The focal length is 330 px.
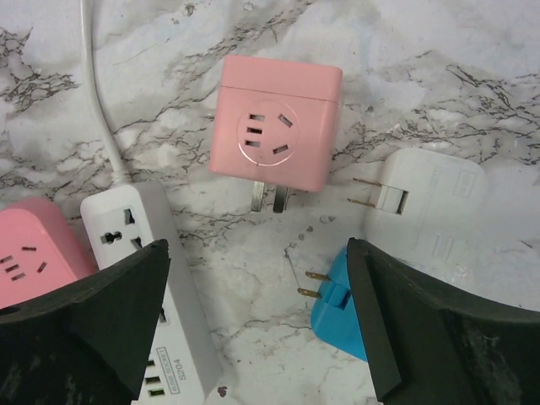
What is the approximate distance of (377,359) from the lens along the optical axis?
0.362 feet

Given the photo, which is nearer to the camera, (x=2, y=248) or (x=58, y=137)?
(x=2, y=248)

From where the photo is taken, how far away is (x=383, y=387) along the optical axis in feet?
0.346

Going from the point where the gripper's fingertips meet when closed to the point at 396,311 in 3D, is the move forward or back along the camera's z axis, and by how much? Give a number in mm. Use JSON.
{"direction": "back", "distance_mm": 56}

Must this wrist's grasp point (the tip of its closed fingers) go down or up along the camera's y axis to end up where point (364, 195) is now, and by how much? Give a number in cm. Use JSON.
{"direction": "up", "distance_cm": 2.6}

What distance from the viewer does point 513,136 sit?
0.619 feet

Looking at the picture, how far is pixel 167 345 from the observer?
22.2 centimetres

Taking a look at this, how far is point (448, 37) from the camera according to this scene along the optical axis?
0.190 meters

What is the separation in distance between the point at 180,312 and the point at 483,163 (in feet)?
0.694

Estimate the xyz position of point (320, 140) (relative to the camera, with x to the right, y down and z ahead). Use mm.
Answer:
(22, -30, 154)

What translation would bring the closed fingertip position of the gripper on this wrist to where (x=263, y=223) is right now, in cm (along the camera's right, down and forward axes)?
(0.0, -0.7, 7.9)

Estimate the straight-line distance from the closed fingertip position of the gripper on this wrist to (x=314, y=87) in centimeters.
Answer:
7.8

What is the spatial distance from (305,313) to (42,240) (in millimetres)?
174

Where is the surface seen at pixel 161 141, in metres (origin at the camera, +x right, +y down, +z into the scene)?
(-0.080, -0.046, 0.237)

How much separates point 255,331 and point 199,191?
0.109m

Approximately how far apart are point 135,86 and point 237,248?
13.8cm

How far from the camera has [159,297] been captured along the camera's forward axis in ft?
0.450

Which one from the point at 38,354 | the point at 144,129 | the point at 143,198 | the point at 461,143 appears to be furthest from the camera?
the point at 144,129

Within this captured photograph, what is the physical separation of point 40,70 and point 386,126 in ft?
0.856

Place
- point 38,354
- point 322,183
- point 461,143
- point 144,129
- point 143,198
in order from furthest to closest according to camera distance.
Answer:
point 144,129 → point 143,198 → point 461,143 → point 322,183 → point 38,354

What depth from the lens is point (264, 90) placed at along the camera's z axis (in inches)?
6.19

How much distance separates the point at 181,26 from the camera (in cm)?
22.4

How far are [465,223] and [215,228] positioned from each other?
6.21 inches

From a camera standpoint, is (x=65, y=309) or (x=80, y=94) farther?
(x=80, y=94)

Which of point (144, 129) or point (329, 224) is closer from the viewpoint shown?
point (329, 224)

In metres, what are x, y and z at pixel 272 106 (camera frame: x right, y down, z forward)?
(0.000, -0.047, 0.157)

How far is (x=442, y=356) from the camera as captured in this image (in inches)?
2.74
